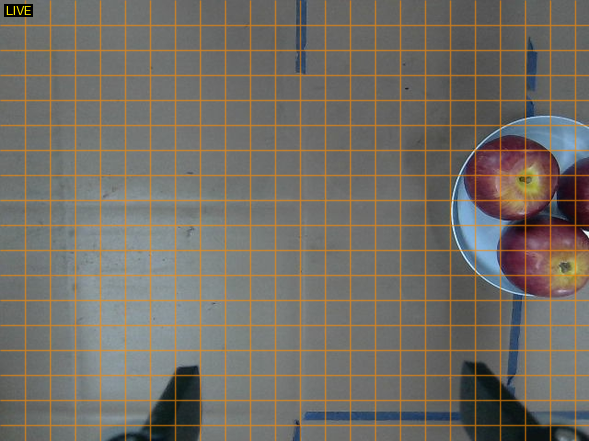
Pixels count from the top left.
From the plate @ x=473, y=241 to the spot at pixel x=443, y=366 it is 14.2 cm.
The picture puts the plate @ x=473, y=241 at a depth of 44.4 cm.
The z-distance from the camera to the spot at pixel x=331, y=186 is 44.5 cm.
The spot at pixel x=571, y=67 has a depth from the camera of 43.4 cm.
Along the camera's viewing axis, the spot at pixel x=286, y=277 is 45.5 cm out.
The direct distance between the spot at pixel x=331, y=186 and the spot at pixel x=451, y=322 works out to 19.7 cm.
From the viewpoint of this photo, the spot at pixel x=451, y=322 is 46.2 cm away.
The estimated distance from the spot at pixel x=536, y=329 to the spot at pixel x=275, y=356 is 28.5 cm.
